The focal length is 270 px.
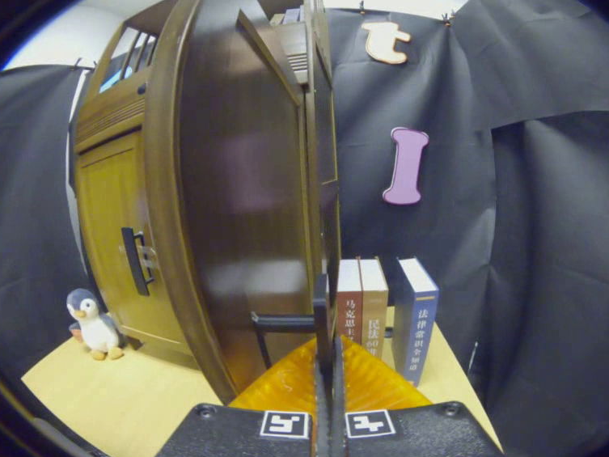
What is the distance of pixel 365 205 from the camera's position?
88.5cm

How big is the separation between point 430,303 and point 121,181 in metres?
0.585

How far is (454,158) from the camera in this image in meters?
0.786

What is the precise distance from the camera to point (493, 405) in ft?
1.764

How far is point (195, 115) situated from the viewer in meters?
0.094

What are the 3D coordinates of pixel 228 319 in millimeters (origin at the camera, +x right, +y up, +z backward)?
(-39, -52, -119)

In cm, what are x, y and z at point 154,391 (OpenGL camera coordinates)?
(-35.9, -41.2, -40.4)

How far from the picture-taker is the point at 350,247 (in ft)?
3.056

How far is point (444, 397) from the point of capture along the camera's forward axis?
0.341 meters

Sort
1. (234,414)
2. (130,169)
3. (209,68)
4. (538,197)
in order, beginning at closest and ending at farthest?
1. (234,414)
2. (209,68)
3. (130,169)
4. (538,197)

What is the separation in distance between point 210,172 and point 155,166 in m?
0.031

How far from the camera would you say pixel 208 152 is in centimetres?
10.9

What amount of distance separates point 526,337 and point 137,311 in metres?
1.058

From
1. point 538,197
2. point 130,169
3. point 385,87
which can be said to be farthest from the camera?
point 385,87

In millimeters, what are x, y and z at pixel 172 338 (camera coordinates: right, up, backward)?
(-297, -267, -467)

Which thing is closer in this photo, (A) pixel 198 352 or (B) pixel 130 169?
(A) pixel 198 352

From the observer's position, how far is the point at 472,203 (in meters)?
0.799

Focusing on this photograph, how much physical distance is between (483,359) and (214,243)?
1157mm

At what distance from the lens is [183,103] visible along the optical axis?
0.085 m

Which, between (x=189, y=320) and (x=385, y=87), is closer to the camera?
(x=189, y=320)

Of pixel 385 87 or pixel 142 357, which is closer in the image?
pixel 142 357

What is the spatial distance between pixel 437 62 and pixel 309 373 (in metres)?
1.155

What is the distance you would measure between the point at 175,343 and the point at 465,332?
3.603 feet
